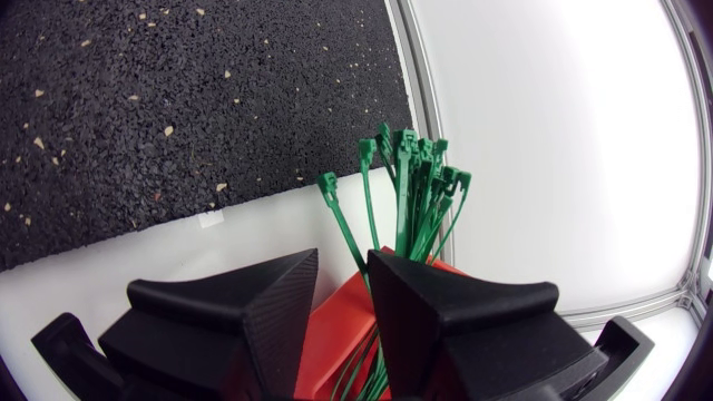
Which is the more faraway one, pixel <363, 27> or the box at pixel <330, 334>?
pixel <363, 27>
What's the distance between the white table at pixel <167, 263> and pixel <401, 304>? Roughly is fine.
approximately 103 millimeters
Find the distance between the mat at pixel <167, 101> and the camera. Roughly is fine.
approximately 88 millimeters
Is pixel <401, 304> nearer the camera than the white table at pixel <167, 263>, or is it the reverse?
pixel <401, 304>
